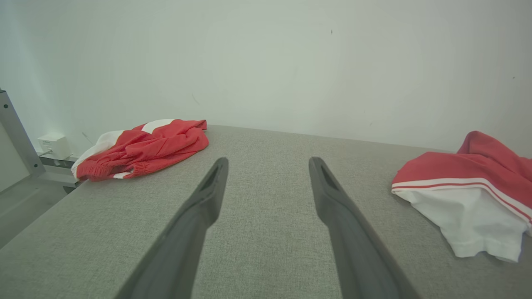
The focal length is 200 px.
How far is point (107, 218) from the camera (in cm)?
23.7
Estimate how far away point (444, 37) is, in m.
0.52
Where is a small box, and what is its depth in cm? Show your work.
Position in the image: (51, 145)
Edges: (50, 132), (60, 159)
Apparent size = sqrt((60 - 50)^2 + (159 - 132)^2) = 29 px
Real size: about 10.7 cm
Distance = focal length * real size / apparent size = 200 * 10.7 / 29 = 73.8 cm
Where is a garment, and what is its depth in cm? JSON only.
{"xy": [466, 195], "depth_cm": 22.6}
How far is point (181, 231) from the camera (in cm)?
6.6
